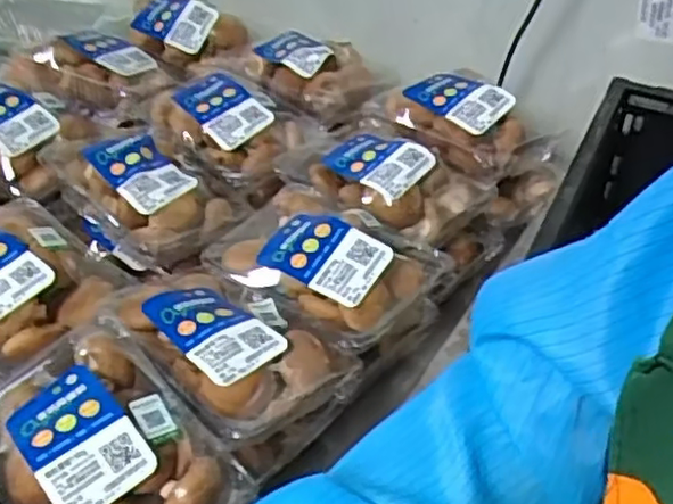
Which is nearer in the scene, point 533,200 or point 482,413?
point 482,413

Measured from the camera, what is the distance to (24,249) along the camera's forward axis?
640 millimetres

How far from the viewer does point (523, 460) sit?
32.5 centimetres

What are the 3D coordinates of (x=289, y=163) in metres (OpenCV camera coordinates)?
(-0.047, -0.089, 0.782)

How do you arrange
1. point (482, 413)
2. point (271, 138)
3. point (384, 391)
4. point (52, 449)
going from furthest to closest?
point (271, 138) → point (384, 391) → point (52, 449) → point (482, 413)

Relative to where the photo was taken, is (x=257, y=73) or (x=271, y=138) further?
(x=257, y=73)

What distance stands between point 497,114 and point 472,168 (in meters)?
0.067

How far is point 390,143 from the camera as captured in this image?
74.6 cm

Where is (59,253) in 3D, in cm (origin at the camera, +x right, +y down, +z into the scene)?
(-22.6, 0.1, 64.1)

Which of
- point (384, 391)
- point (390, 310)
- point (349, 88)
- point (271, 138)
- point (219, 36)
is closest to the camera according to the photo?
point (390, 310)

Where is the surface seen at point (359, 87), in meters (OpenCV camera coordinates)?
(0.026, -0.191, 0.895)

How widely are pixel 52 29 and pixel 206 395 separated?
3.043 ft

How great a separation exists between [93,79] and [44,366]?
1.394 feet

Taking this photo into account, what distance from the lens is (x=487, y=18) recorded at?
3.641 feet

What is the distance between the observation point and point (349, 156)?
0.742m

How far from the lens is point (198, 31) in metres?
0.988

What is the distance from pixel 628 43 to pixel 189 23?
546mm

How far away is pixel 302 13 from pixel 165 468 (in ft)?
3.205

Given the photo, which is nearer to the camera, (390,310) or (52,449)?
(52,449)

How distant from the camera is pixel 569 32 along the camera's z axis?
0.917 metres

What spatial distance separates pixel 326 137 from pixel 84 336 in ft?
1.235

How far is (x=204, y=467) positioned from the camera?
48.6 centimetres

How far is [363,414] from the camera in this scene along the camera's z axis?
0.703 m
